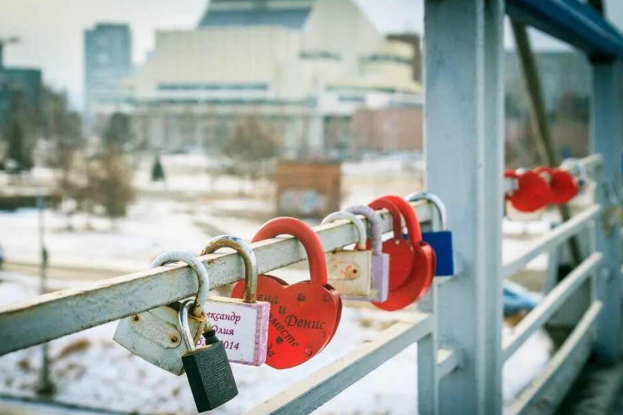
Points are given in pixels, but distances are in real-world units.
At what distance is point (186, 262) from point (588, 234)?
7.99 m

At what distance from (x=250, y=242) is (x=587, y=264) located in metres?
1.67

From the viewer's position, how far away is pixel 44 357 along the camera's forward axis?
56.7ft

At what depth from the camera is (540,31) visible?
1.63 meters

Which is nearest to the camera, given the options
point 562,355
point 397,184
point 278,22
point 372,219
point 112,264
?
point 372,219

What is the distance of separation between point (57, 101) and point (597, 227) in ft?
153

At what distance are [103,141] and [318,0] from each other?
33.3 metres

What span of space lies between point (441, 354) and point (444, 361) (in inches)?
1.7

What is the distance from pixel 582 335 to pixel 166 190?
42.6 meters

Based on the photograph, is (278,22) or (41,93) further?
(278,22)

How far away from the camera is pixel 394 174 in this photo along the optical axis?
124 feet

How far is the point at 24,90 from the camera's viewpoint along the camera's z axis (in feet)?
156

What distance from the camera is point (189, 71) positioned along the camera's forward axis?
5131 cm

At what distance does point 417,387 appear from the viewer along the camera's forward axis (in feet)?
3.27

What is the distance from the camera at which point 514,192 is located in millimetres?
1424

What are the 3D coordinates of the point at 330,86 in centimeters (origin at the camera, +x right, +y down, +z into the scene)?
(125, -794, 4961)

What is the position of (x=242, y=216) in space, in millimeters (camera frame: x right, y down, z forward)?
(-3111, 404, 34228)

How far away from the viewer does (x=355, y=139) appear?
44.8 metres

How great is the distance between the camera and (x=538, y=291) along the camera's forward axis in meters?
19.1

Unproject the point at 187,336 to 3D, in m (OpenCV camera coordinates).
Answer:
(-0.08, 0.08, 0.47)

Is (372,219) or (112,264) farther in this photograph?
(112,264)

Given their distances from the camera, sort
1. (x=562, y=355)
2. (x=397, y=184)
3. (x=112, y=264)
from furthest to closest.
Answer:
(x=397, y=184) → (x=112, y=264) → (x=562, y=355)

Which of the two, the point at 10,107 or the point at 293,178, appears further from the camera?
the point at 10,107
